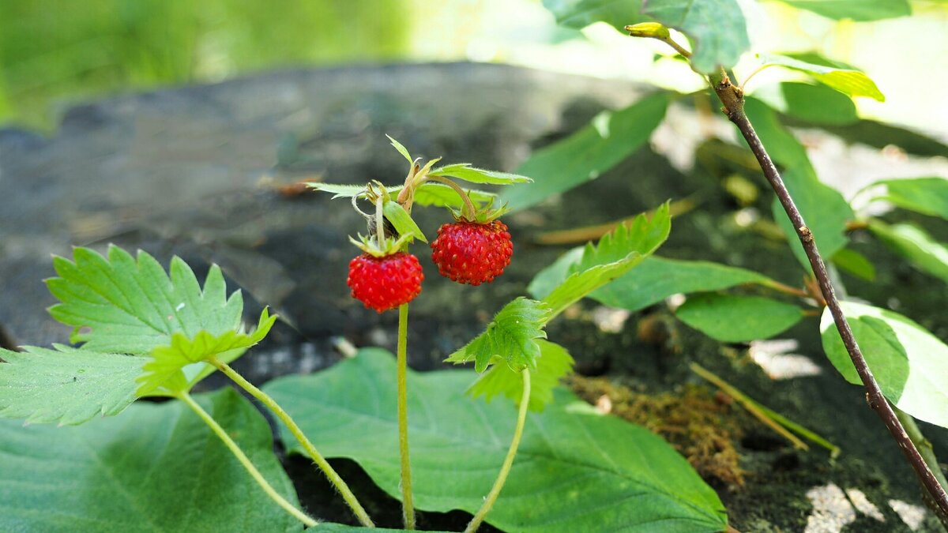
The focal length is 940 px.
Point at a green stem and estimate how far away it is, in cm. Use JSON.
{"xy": [404, 418], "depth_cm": 14.3}
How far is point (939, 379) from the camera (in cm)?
15.0
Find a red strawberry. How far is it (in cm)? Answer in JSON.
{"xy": [472, 250], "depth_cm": 13.6}
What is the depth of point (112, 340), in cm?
15.1
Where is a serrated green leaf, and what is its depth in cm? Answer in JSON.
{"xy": [137, 301], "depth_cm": 15.5}
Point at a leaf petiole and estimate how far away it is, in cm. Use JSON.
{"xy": [299, 438], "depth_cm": 14.4}
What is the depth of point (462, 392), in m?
0.19
